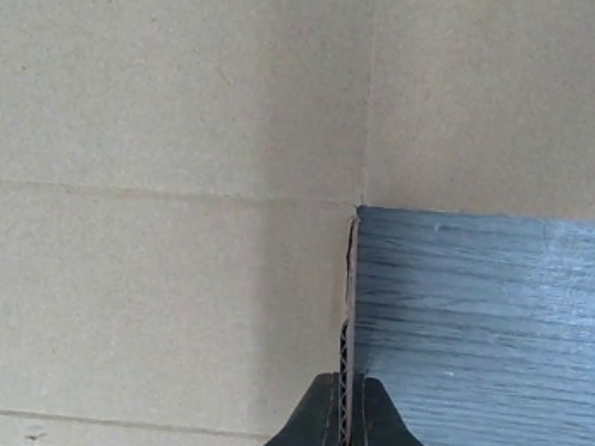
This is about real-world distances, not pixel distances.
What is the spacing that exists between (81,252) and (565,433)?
12.8 centimetres

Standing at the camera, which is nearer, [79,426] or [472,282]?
[472,282]

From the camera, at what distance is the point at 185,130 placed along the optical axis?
154mm

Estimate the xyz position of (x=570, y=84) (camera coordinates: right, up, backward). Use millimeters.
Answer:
(55, 28, -135)

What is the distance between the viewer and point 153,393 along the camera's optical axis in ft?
0.567

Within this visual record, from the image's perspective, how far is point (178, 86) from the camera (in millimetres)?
152

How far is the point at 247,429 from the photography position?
17.1cm

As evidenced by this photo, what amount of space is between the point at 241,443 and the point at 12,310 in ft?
0.220

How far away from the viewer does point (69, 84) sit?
6.15 inches

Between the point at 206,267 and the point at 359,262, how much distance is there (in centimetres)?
3.7

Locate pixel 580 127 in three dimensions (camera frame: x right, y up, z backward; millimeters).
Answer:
(58, 20, -136)

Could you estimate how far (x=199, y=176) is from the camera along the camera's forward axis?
0.157m

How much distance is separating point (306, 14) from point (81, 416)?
116 millimetres

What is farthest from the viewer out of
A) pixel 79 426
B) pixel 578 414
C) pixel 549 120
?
pixel 79 426

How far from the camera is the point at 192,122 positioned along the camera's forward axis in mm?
154

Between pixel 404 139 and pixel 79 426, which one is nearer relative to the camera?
pixel 404 139

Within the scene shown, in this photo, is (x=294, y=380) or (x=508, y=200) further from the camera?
(x=294, y=380)

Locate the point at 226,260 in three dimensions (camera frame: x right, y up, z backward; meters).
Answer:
(-0.017, -0.009, -0.161)

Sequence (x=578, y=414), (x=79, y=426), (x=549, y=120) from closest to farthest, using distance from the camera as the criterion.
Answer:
(x=549, y=120), (x=578, y=414), (x=79, y=426)

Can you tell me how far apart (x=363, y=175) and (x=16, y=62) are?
8.0 cm

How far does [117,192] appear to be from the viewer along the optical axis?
0.161 metres

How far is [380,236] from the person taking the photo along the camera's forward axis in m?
0.154

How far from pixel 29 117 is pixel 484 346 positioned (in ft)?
0.386
